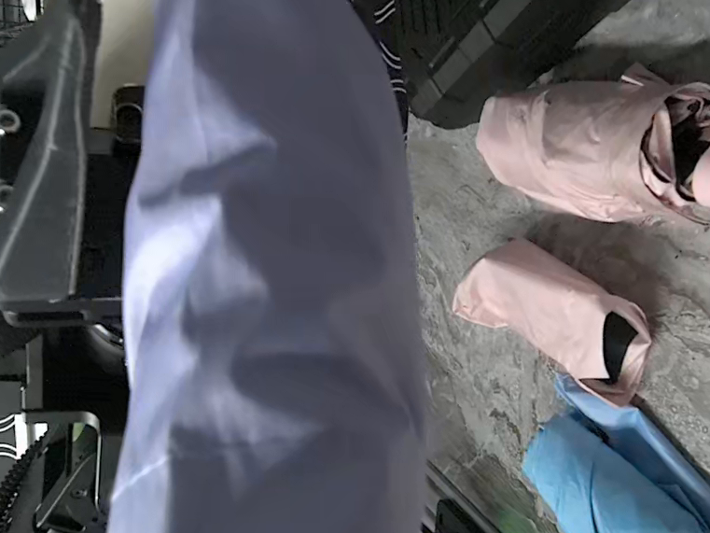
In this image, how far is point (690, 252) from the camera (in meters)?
0.36

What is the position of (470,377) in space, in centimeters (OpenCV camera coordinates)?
(10.3, 9.4, 56.8)

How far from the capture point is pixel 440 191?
0.61 m

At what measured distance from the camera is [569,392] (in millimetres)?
411

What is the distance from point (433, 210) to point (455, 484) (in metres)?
0.25

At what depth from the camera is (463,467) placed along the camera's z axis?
0.58 metres

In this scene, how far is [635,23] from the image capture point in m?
0.39

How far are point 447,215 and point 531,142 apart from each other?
0.22m

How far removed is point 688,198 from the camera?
1.039 feet

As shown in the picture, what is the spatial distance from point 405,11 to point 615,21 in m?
0.16

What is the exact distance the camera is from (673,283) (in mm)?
369

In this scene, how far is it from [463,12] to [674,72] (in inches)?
5.34

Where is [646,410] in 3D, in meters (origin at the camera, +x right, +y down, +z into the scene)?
(0.175, 0.082, 0.386)

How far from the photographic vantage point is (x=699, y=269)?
354 mm

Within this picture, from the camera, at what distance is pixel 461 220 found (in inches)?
22.92

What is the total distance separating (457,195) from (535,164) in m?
0.20

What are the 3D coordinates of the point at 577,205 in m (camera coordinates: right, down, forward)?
(0.134, -0.034, 0.393)
